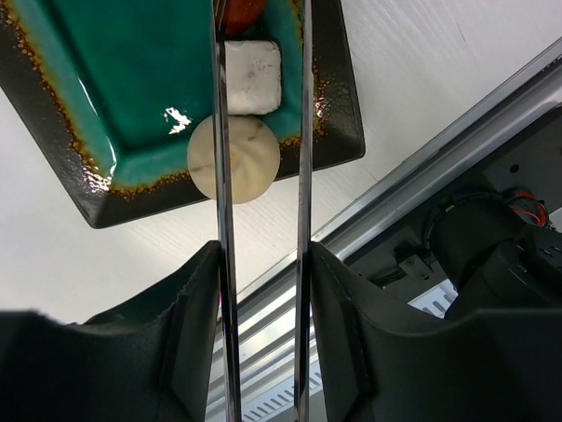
(1) If an object at the centre and the dark plate @ (107, 97) were listed from right to left, would the dark plate @ (107, 97) be listed before or after the centre object? Return JSON.
Solution: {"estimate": "after"}
(2) Scanning the photo from top to bottom, do you reach the white cube @ (254, 76) before the round bun? Return JSON.
Solution: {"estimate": "yes"}
(3) To drag the dark plate @ (107, 97) away from the centre of the photo, which way should it be pulled, right or left? Return JSON.
Solution: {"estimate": "left"}
